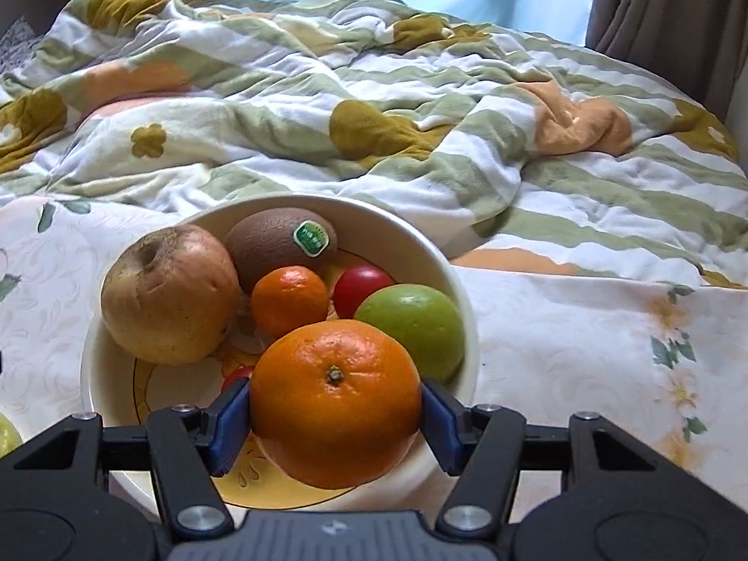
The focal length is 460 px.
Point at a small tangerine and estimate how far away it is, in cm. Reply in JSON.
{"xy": [289, 301], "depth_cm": 20.7}
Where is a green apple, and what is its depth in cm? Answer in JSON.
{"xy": [415, 325], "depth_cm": 18.7}
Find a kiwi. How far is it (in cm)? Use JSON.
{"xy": [278, 240], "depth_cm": 23.2}
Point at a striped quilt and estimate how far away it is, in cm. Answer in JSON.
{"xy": [388, 88], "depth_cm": 76.4}
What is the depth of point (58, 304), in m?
0.271
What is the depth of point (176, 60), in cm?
74.6
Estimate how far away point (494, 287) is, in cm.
27.2
